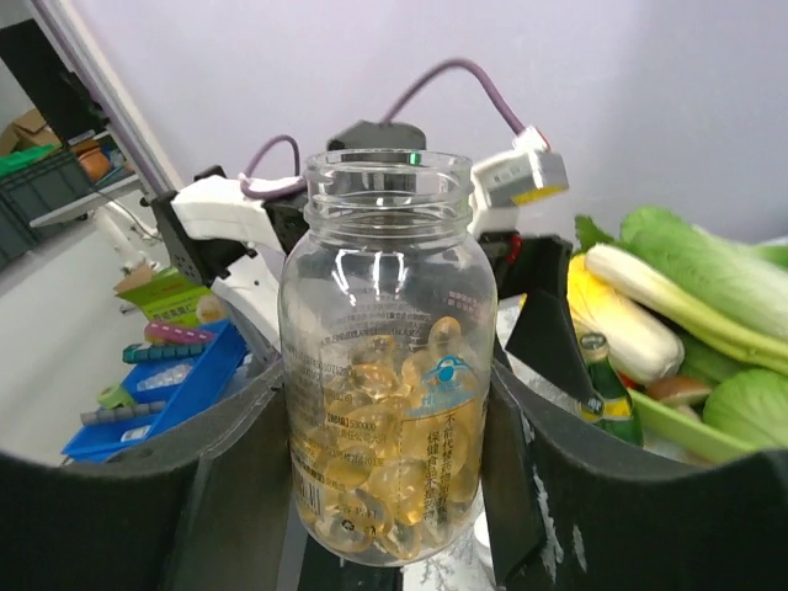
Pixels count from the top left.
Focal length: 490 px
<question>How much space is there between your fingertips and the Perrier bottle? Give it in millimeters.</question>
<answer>417 mm</answer>
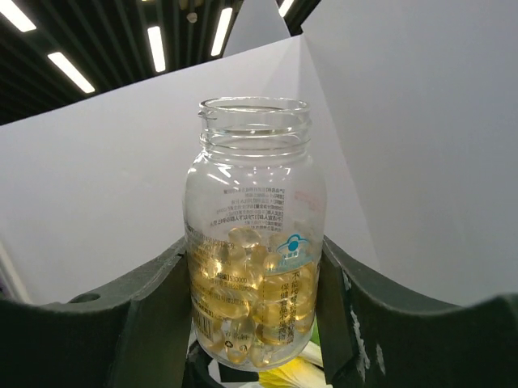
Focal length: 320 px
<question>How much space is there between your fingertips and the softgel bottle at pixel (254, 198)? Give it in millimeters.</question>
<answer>56 mm</answer>
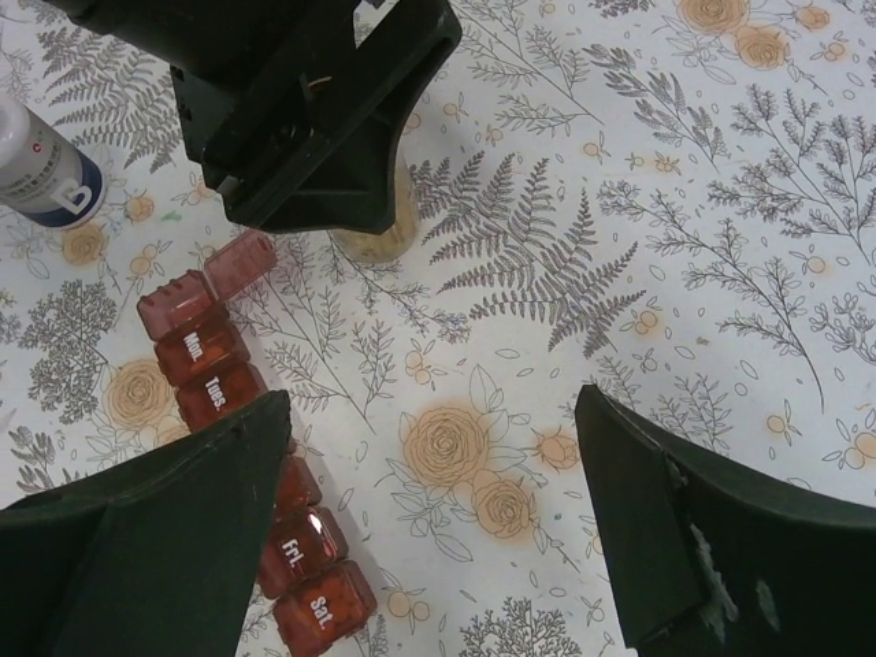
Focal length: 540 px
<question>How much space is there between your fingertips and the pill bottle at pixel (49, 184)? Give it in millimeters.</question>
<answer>277 mm</answer>
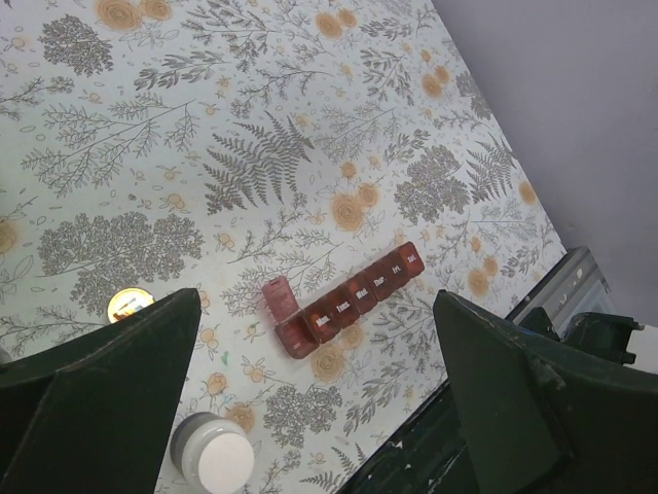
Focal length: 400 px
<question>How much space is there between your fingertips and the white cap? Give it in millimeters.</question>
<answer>182 mm</answer>
